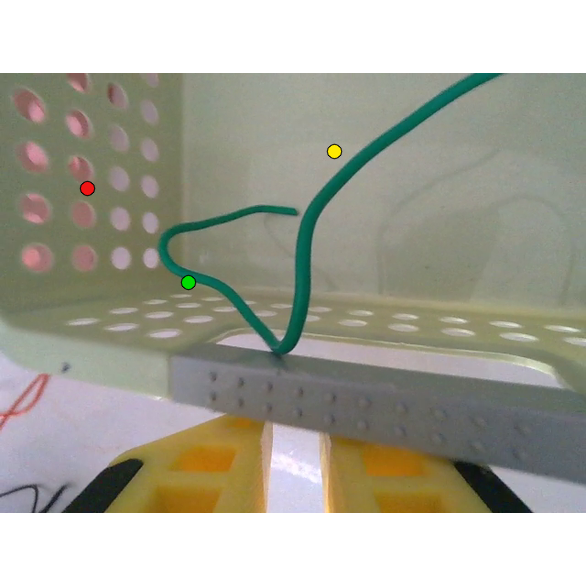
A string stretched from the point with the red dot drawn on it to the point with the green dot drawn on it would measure 62 millimeters.
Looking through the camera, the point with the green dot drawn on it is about 175 millimeters away.
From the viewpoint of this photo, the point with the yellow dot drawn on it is 141 millimeters away.
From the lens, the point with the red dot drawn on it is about 126 millimeters away.
